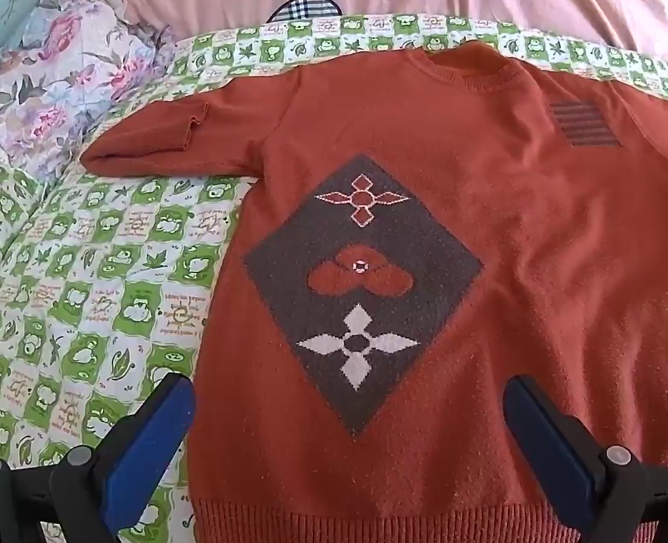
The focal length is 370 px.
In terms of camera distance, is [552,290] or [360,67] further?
[360,67]

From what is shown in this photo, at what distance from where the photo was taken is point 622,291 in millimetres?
229

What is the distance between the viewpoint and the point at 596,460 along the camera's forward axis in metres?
0.059

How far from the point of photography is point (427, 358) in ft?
0.711

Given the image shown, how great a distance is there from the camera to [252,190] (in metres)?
0.328

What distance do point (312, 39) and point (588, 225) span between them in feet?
1.509

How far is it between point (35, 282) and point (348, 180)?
333 mm

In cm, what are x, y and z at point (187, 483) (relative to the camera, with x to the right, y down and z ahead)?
(-8.3, 11.9, 17.2)

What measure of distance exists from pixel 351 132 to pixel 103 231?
0.275 meters

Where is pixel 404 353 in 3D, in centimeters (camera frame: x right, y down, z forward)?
(4.3, 5.0, 22.0)

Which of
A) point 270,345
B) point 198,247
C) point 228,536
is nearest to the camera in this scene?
point 228,536

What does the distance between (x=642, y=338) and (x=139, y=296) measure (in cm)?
39.1

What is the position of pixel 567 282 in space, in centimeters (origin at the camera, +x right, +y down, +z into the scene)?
(17.7, 0.9, 24.2)

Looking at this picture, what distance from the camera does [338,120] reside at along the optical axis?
372 mm

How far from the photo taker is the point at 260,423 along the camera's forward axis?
197mm

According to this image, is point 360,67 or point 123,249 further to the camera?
point 360,67

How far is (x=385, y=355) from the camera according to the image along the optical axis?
221 millimetres

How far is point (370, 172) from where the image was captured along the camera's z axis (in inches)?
12.76

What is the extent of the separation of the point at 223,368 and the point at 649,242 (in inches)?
14.64

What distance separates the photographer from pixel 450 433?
0.183 meters

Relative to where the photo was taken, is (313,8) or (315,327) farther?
(313,8)

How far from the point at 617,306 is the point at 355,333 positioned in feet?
0.666

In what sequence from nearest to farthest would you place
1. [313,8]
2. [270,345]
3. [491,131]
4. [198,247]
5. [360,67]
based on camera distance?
[270,345] → [198,247] → [491,131] → [360,67] → [313,8]
